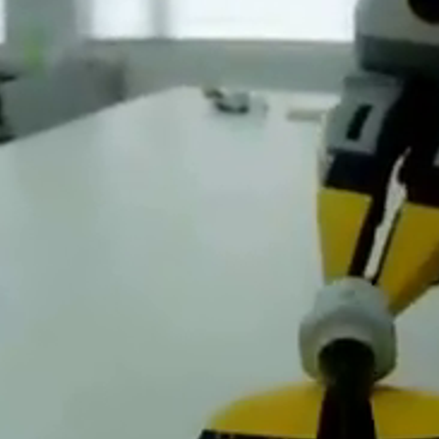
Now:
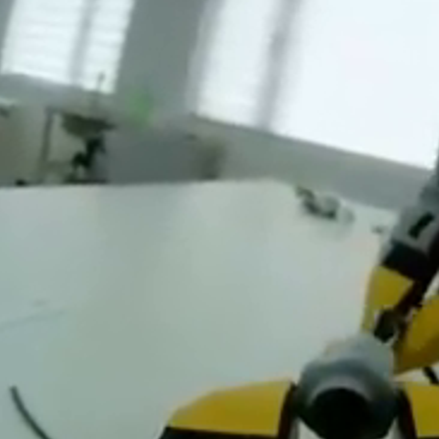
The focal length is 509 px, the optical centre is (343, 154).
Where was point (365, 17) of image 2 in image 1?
out of view
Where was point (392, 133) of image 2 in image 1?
[293, 10]
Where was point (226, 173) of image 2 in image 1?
[133, 91]
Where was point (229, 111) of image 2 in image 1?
[122, 27]
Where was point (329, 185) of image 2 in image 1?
[237, 80]
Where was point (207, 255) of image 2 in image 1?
[128, 186]
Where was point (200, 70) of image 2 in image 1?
out of view
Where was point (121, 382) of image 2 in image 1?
[72, 360]
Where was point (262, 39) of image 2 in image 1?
out of view
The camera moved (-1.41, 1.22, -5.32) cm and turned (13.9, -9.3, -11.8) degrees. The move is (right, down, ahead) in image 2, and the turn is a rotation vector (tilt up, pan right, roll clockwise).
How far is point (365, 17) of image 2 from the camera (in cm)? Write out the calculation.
In image 1: out of view, so can't triangulate
Estimated depth ≈ 262.5 cm
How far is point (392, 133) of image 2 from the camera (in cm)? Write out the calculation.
In image 1: (293, 10)
Lens distortion: too large to triangulate
Estimated depth ≈ 258.0 cm
